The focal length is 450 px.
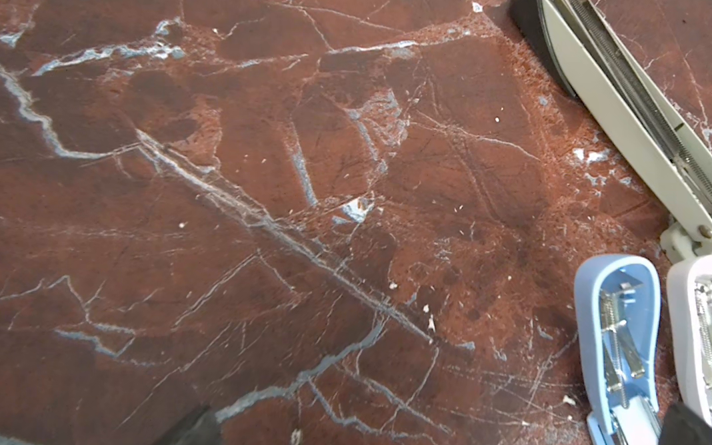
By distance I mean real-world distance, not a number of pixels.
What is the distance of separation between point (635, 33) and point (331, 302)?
0.21 m

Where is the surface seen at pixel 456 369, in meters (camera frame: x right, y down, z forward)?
(0.040, 0.052, 0.173)

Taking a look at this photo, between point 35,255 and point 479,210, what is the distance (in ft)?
0.54

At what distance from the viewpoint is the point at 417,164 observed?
0.641 feet

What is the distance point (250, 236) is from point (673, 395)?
0.591 feet

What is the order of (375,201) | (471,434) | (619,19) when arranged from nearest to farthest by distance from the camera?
(471,434) < (375,201) < (619,19)

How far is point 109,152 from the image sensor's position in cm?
19.6

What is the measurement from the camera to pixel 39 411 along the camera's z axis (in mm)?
172

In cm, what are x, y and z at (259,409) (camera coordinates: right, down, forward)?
(-3.1, 5.9, 17.1)

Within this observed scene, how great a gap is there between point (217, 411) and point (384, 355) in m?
0.06

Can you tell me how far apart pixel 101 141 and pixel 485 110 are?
16.0cm

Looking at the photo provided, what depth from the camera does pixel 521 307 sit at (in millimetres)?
179

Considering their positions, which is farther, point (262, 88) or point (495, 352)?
point (262, 88)

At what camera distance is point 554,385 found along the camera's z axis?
17.1cm

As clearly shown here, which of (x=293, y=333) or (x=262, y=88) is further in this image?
(x=262, y=88)

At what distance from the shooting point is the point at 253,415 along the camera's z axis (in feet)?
0.56

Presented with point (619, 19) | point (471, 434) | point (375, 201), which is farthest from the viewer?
point (619, 19)

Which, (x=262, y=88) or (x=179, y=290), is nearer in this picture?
(x=179, y=290)

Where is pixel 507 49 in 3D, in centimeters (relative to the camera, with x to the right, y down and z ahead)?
(7.7, -8.2, 21.2)

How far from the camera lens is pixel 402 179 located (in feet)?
0.63

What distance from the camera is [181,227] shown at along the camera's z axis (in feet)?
0.61

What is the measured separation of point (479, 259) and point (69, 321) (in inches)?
5.85

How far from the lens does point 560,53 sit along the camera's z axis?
0.643 ft
